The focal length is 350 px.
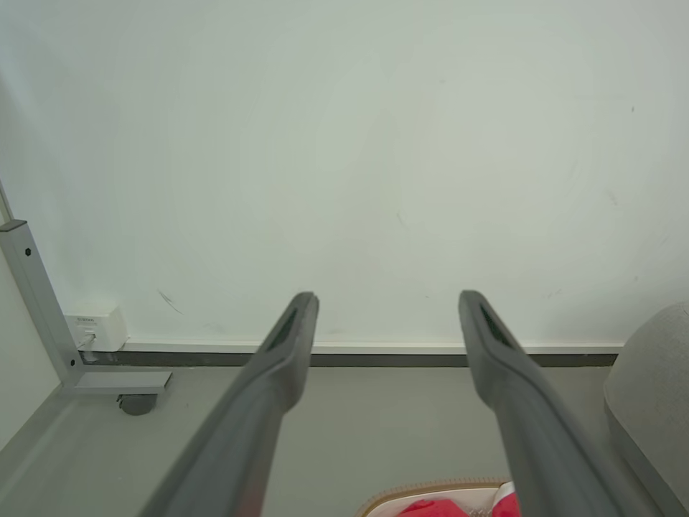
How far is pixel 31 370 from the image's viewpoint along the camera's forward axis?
1.978ft

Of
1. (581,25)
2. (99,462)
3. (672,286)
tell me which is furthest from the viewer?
(672,286)

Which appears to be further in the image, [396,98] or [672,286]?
[672,286]

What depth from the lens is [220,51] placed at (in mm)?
573

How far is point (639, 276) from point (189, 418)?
1004mm

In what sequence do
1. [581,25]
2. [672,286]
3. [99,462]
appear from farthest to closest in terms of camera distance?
[672,286], [99,462], [581,25]

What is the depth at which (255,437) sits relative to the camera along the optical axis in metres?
0.07

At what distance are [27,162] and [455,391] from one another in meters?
0.94

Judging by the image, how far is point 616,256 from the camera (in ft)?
2.29

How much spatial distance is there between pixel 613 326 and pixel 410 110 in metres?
0.70

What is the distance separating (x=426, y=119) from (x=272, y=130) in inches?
10.41

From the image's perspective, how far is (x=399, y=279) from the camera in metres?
0.73

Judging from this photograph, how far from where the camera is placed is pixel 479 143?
614 millimetres

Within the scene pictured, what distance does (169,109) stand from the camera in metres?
0.61

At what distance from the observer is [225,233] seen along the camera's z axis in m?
0.70

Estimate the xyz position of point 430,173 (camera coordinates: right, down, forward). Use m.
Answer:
(0.159, -0.156, 0.638)

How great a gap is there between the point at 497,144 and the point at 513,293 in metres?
0.32

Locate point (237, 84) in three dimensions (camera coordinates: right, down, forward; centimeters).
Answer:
(-17.1, -28.0, 59.1)

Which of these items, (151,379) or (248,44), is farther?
(151,379)

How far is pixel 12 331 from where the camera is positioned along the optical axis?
569 millimetres

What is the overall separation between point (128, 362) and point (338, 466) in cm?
52.1

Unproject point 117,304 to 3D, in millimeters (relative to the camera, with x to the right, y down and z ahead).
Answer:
(-473, 96, 768)

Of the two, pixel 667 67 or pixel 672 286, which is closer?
pixel 667 67
